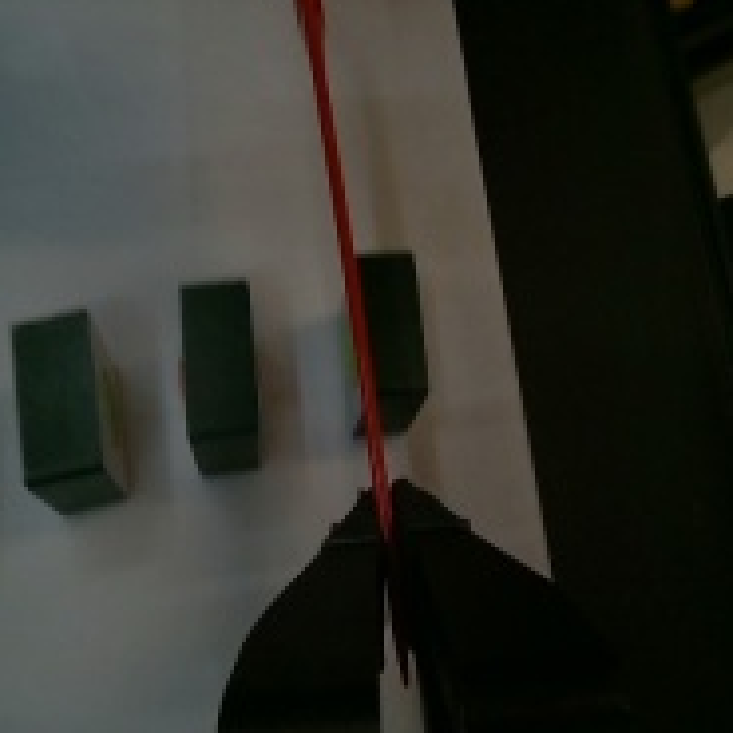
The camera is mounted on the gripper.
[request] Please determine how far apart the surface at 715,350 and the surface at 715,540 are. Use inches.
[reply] Straight-line distance, the surface at 715,350 to the surface at 715,540: 2.1 in.
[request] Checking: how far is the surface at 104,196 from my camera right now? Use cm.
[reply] Measured from the camera, the surface at 104,196 is 20.6 cm away.
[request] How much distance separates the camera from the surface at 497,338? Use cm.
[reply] From the viewpoint of this photo, the surface at 497,338 is 21.1 cm away.
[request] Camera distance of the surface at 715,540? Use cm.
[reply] From the lens, the surface at 715,540 is about 20.3 cm away.
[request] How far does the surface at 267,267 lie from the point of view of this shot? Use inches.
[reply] From where the picture was taken, the surface at 267,267 is about 8.2 in away.
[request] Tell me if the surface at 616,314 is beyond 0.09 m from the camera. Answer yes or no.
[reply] yes
